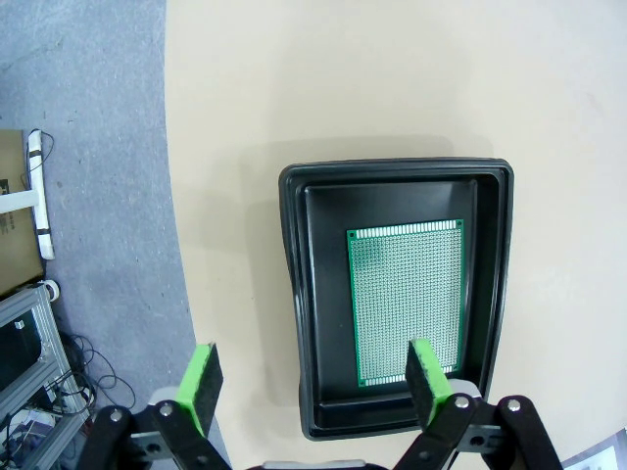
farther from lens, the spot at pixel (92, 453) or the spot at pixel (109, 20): the spot at pixel (109, 20)
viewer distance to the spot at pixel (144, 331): 114.3 centimeters
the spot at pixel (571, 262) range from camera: 23.3 centimeters
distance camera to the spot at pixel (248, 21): 18.9 centimeters
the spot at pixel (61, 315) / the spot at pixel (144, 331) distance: 39.5 centimeters
